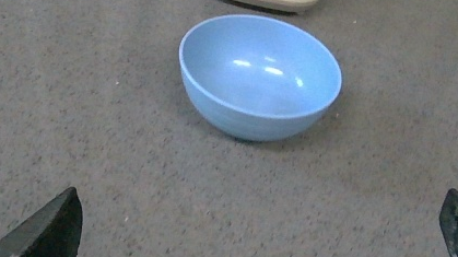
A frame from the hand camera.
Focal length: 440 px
Question: Would you say the blue bowl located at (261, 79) is left or right of the gripper?
Answer: right

Question: Ignoring left-right and up-down, how far ahead of the fingers along the approach axis is the blue bowl? Give it in centimeters. Round it.
Answer: 31 cm

